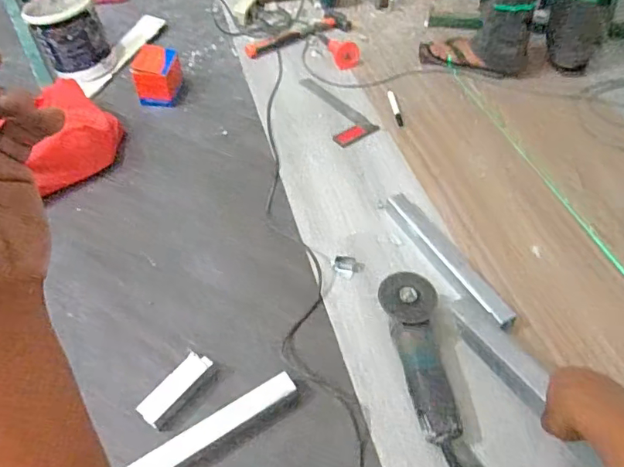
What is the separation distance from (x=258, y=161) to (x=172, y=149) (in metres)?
0.218

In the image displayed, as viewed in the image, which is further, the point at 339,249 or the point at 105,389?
the point at 339,249

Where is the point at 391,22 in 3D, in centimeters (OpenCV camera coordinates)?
(24.9, -66.0, 156.5)

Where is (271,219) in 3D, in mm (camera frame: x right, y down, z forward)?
(-86, -30, 1049)

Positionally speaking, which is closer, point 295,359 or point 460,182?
point 295,359

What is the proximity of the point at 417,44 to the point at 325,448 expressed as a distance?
3.926 ft

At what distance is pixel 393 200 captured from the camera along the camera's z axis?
1.052 meters

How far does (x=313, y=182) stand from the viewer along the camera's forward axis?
1120 mm

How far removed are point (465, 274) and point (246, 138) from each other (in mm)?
625

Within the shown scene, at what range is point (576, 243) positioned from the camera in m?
1.003

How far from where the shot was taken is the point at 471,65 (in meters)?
1.433

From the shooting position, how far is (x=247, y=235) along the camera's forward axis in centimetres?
102.4

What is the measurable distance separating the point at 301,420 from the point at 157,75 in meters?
0.911

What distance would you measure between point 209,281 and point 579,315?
0.690 m

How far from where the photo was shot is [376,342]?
2.907 ft

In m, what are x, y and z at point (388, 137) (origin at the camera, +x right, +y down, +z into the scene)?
(0.187, -0.236, 1.223)

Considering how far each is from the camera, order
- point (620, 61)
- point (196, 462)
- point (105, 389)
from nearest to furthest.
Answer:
point (196, 462) → point (105, 389) → point (620, 61)

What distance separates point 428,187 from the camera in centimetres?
113.8

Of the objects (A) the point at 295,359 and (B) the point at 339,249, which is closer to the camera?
(A) the point at 295,359

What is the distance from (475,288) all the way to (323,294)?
0.907 ft

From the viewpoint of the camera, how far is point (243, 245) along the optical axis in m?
1.010

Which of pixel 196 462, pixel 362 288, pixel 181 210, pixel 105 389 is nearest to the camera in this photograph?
pixel 196 462

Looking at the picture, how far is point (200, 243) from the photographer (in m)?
1.010
